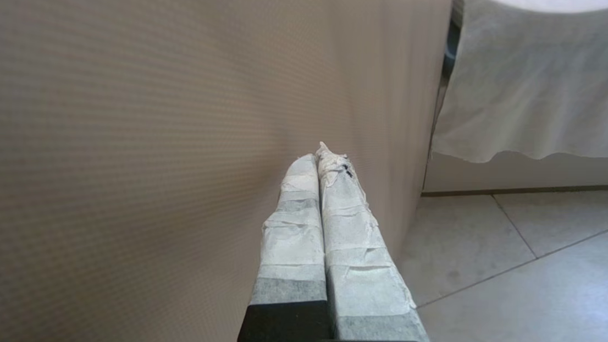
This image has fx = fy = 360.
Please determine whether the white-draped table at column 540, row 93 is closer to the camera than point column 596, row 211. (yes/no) Yes.
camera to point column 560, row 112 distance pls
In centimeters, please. ~51.4 centimeters.
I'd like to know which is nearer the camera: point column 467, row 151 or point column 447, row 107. Point column 447, row 107.
